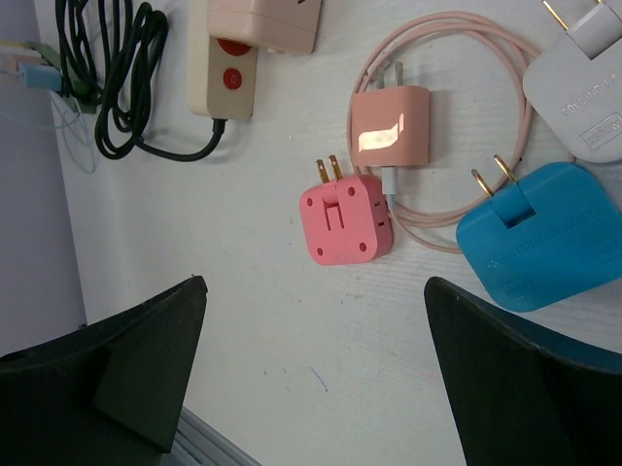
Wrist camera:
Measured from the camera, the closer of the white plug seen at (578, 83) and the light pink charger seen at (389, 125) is the white plug.
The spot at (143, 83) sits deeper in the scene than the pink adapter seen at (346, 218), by 17.7 centimeters.
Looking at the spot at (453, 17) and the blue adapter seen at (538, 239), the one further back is the spot at (453, 17).
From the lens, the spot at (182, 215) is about 43.3 centimeters away.
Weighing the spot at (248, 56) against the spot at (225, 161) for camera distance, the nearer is the spot at (248, 56).
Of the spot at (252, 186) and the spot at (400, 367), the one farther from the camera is the spot at (252, 186).
